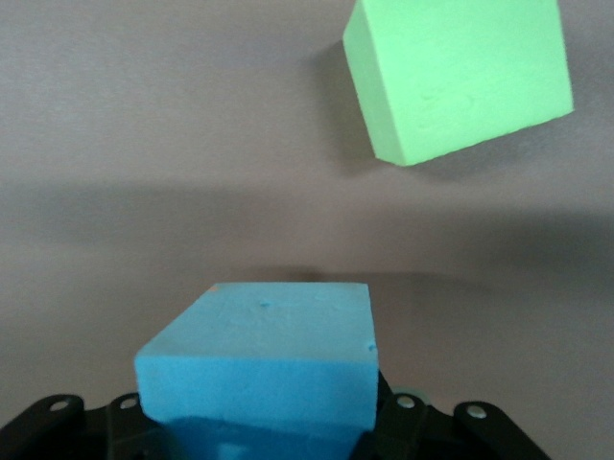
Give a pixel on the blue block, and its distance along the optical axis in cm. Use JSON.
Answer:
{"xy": [262, 365], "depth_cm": 9.1}

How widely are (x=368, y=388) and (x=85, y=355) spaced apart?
0.187 m

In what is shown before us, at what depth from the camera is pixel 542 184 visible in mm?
188

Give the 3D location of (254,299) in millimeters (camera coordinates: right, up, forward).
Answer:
(-20, -23, 133)

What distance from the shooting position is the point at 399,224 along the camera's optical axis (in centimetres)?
19.3

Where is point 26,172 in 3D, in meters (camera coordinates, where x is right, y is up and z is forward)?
(-0.146, 0.032, 0.189)

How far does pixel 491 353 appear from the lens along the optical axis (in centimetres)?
20.7

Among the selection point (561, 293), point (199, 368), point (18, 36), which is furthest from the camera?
point (561, 293)

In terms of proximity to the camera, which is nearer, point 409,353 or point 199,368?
point 199,368

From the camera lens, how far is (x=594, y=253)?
195 mm

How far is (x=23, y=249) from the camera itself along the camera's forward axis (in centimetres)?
19.8

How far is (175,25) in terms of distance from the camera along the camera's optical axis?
0.175 m

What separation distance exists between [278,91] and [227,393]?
0.140 metres

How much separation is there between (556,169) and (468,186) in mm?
45

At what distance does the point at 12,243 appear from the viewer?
7.76 inches

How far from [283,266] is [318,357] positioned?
109mm

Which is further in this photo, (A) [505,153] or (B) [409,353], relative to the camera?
(B) [409,353]

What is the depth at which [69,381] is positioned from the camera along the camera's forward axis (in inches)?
8.40
